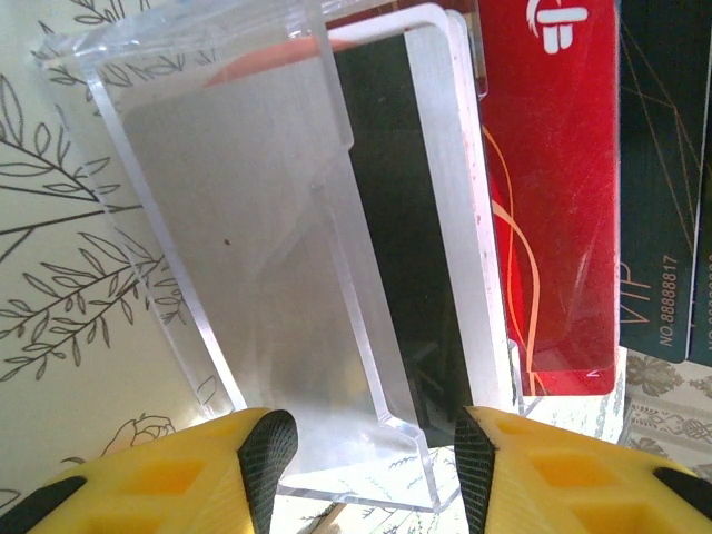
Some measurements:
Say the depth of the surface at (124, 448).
around 85 mm
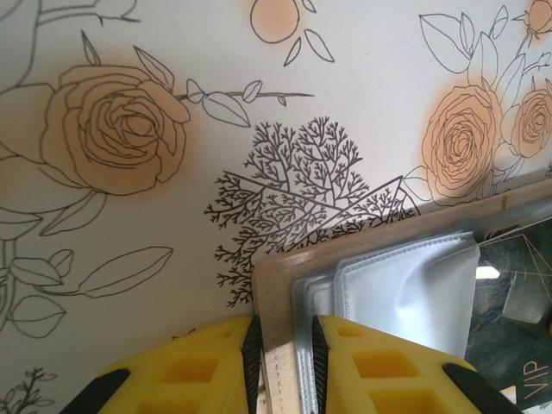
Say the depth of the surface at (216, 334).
around 79 mm
